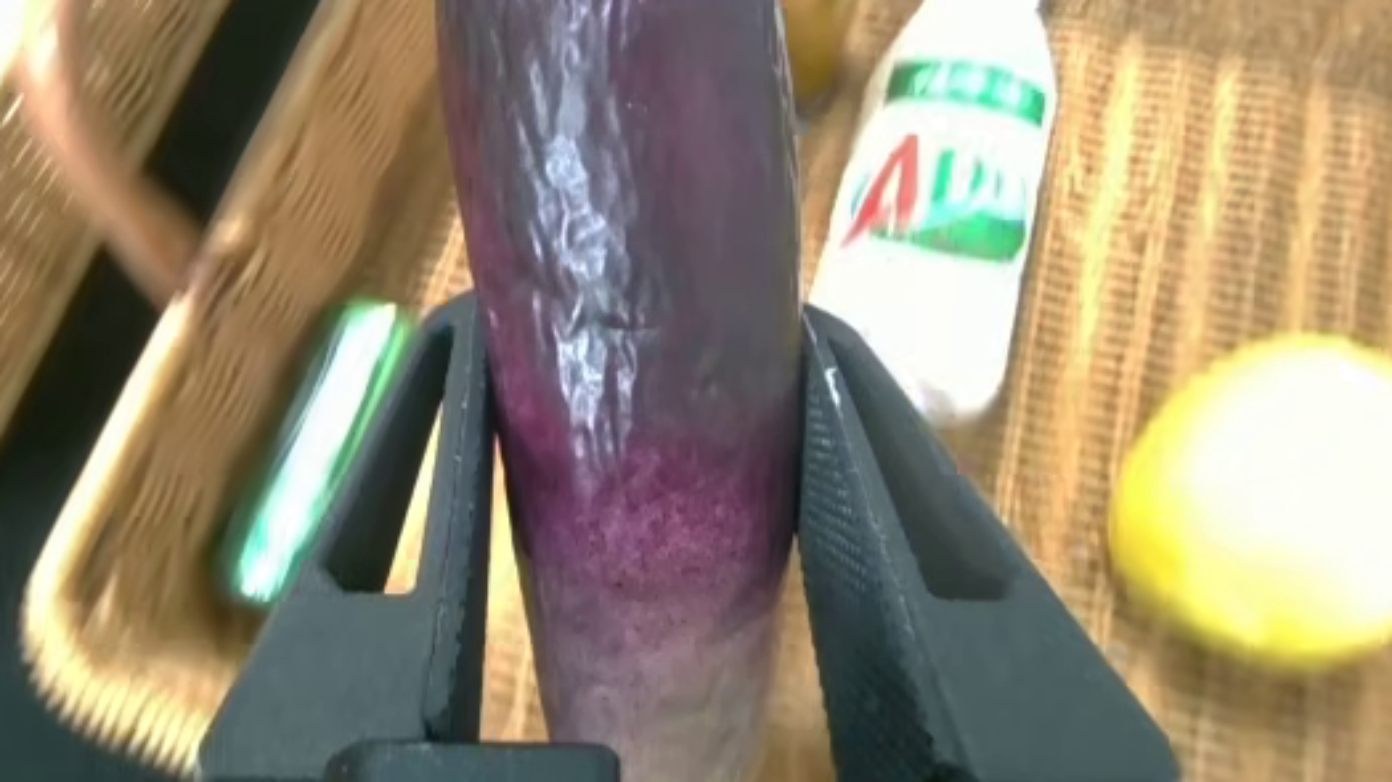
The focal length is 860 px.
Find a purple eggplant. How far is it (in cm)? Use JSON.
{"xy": [616, 279], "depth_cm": 8.5}
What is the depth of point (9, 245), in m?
0.228
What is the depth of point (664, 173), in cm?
8.3
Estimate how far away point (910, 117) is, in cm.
22.6
